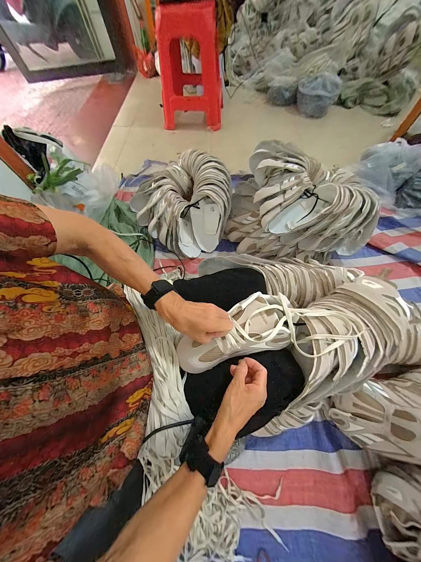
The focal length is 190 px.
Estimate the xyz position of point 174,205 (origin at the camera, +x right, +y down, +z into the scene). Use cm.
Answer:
(-15.7, -32.7, 80.5)

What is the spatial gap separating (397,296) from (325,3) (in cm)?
256.4

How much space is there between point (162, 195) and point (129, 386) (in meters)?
0.762

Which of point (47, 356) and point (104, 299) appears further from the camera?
point (104, 299)

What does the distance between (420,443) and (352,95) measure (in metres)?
1.986

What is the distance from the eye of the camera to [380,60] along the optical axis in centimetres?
121.2

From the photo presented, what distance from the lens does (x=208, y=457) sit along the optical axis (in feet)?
0.841

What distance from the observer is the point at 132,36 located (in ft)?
4.583

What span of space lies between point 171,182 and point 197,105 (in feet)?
2.392

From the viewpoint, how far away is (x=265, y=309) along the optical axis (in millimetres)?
365

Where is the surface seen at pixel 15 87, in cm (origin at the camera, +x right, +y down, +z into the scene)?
(-172.0, -170.4, 164.0)

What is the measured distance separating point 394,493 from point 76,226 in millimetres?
865

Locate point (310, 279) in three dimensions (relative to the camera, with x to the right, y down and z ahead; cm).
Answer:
(28.7, -0.3, 53.1)

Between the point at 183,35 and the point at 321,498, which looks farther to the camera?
the point at 183,35

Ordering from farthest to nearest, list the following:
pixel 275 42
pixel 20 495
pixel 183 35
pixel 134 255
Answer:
pixel 275 42 → pixel 183 35 → pixel 134 255 → pixel 20 495

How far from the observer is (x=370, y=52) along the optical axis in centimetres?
123.9

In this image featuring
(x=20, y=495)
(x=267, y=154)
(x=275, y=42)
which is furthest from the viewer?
(x=275, y=42)

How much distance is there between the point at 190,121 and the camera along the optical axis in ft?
4.206

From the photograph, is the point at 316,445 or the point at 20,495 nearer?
the point at 20,495

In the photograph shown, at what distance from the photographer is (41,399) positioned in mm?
177

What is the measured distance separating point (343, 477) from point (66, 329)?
77.1cm

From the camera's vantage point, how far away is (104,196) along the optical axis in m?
0.924

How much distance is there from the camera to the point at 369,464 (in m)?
0.516
